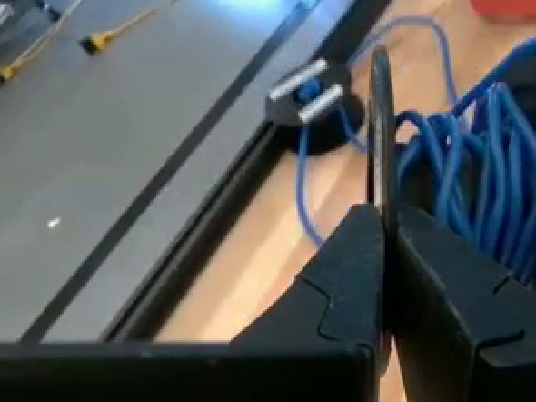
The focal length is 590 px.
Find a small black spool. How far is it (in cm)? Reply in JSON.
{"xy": [286, 113], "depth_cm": 42.1}
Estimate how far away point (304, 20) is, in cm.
237.1
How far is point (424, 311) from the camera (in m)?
0.078
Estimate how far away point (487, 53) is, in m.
0.442
